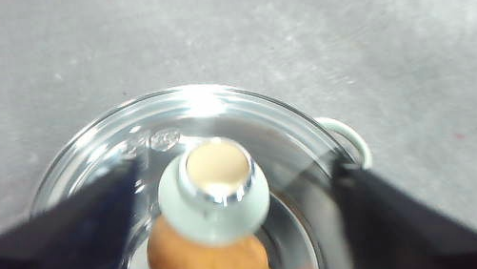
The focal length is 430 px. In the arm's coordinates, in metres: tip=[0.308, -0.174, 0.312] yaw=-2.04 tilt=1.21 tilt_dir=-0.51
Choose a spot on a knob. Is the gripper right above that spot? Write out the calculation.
Knob: at (214, 189)
Where the gripper would land: below the image
Error right in the image ~ -0.001 m
Error up in the image ~ 0.064 m
Image right, in the arm's axes = (cos(yaw), sin(yaw)) = (cos(-2.04), sin(-2.04)) = (-0.452, -0.892)
Image up, in the arm's axes = (-sin(yaw), cos(yaw)) = (0.892, -0.452)
Move = error right * image right + error up * image up = -0.001 * (-0.452, -0.892) + 0.064 * (0.892, -0.452) = (0.058, -0.028) m
Goal = tip + move = (0.308, -0.174) + (0.058, -0.028) = (0.366, -0.202) m
Distance to move = sqrt(0.058**2 + (-0.028)**2) = 0.064 m
Lined up (within 0.02 m)? 0.064 >= 0.02, so no
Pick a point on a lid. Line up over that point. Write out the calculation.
Lid: at (210, 113)
Where the gripper would land: below the image
Error right in the image ~ -0.005 m
Error up in the image ~ 0.178 m
Image right, in the arm's axes = (cos(yaw), sin(yaw)) = (cos(-2.04), sin(-2.04)) = (-0.452, -0.892)
Image up, in the arm's axes = (-sin(yaw), cos(yaw)) = (0.892, -0.452)
Move = error right * image right + error up * image up = -0.005 * (-0.452, -0.892) + 0.178 * (0.892, -0.452) = (0.161, -0.076) m
Goal = tip + move = (0.308, -0.174) + (0.161, -0.076) = (0.469, -0.250) m
Distance to move = sqrt(0.161**2 + (-0.076)**2) = 0.178 m
Lined up already (within 0.02 m)? 0.178 >= 0.02, so no
